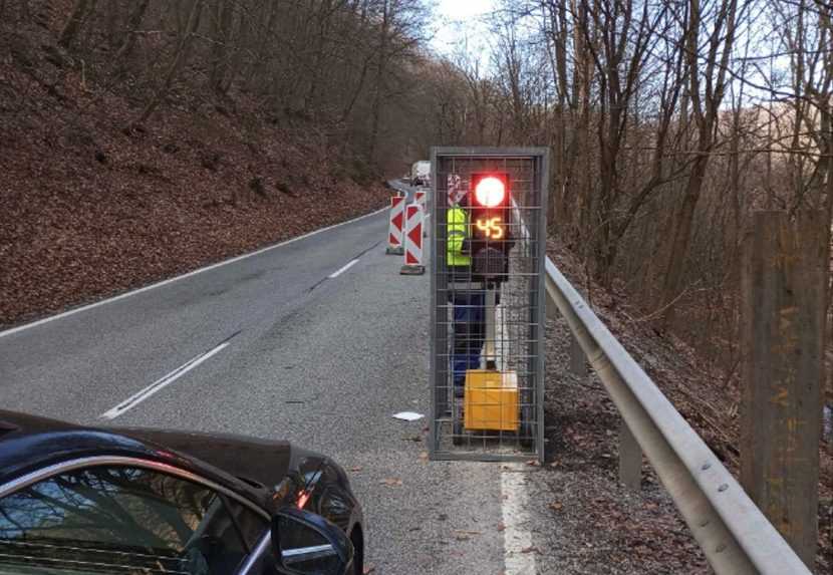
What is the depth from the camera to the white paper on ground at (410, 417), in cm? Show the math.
Opposite edges: (392, 415), (424, 417)
Actual size parallel to the image plane: about 27.1 cm
Size in pixels = sqrt((424 - 392)^2 + (417 - 415)^2) = 32 px
Focal length: about 810 px
Depth = focal length * actual size / size in pixels = 810 * 27.1 / 32 = 686.0 cm
